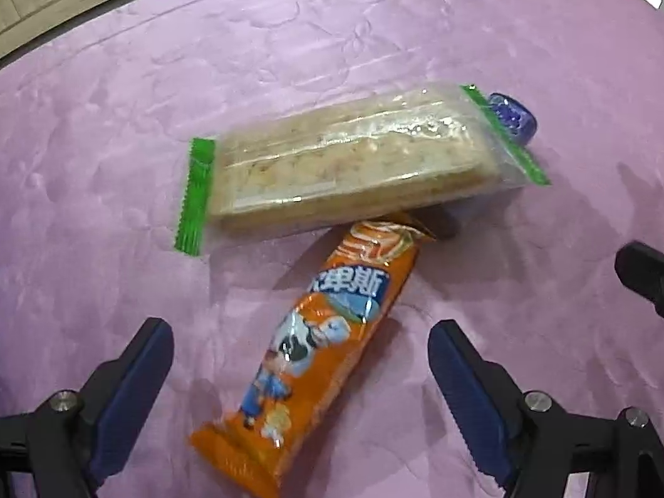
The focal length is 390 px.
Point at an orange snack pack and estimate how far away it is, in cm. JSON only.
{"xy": [324, 354], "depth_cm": 11.3}
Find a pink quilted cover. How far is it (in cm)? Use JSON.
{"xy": [354, 9], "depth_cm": 25.0}
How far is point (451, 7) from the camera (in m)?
0.25
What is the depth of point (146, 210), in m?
0.17
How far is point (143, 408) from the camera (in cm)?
8.5
